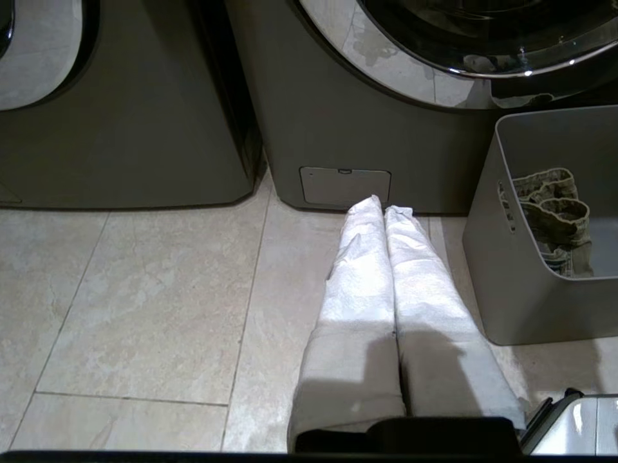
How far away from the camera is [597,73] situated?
1.612 ft

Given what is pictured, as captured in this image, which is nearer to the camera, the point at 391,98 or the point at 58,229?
the point at 391,98

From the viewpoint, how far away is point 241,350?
70.9 centimetres

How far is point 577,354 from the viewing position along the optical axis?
2.117ft

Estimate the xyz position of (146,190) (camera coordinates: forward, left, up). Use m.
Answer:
(0.810, 0.300, 0.076)

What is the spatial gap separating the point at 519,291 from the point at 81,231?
0.805m

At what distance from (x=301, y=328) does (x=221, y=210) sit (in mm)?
302

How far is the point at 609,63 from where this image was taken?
0.479 metres

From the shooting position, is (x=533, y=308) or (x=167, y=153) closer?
(x=533, y=308)

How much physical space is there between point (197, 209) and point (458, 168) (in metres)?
0.511

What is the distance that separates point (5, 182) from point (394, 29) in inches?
29.55

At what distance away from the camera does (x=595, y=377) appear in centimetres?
62.4

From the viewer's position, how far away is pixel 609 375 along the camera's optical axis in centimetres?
62.4

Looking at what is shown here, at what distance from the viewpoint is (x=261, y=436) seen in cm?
63.2

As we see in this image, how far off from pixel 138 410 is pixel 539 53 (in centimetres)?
76.5

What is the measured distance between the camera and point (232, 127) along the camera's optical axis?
72.1 cm

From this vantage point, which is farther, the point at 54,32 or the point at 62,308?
the point at 62,308

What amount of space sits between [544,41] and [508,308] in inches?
13.76

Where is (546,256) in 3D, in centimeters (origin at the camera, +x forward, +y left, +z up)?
(65.3, -39.1, -4.2)

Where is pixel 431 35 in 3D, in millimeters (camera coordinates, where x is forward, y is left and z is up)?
(506, -151, 242)

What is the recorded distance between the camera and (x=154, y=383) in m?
0.695
